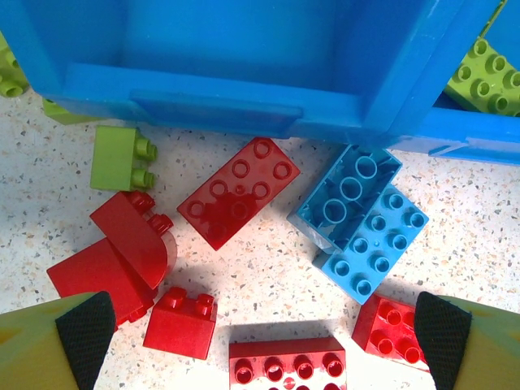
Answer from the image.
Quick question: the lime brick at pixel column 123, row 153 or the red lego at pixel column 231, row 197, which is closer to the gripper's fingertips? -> The red lego.
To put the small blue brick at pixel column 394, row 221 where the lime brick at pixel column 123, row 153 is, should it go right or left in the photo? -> Left.
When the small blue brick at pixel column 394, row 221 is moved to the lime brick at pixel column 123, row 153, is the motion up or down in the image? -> Up.
